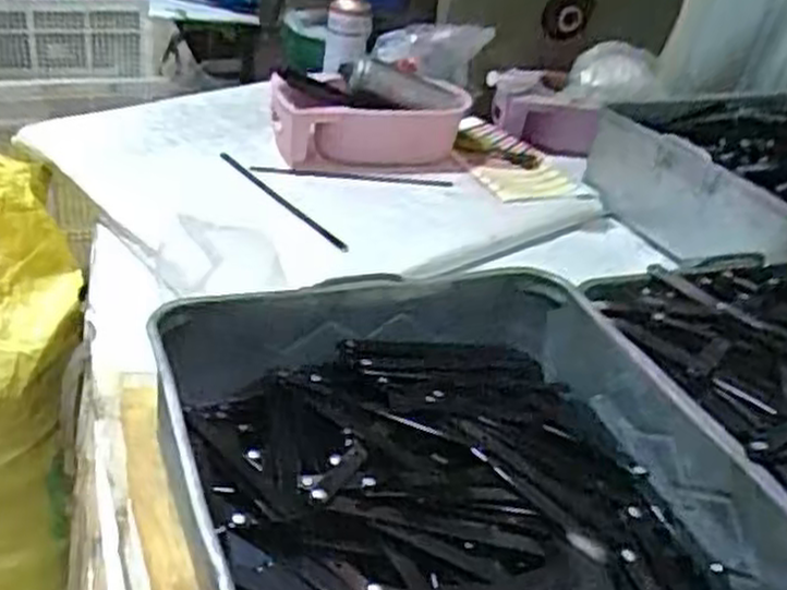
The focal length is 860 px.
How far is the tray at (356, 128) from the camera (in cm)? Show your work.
Edges: (271, 121), (457, 133)
True span ≈ 27.5 cm
Span in pixels = sqrt((457 - 271)^2 + (133 - 121)^2) = 186 px
Distance = focal length * true span / span in pixels = 860 * 27.5 / 186 = 127.2 cm
